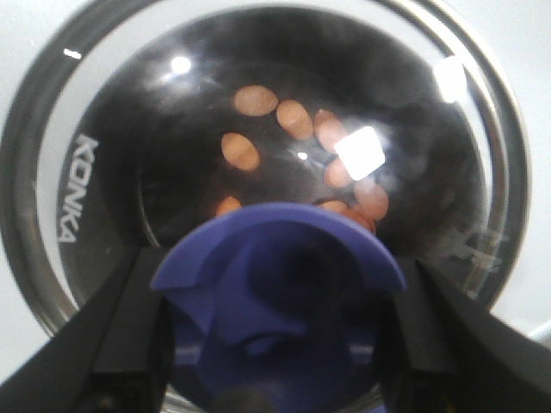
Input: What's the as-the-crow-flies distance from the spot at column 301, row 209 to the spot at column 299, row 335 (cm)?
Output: approx. 4.1 cm
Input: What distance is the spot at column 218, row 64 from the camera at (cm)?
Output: approx. 15.8 cm
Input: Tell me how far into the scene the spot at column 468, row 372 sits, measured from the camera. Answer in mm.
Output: approx. 75 mm
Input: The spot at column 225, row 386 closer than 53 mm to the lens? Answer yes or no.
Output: no
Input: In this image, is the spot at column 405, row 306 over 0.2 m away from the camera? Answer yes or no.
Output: no
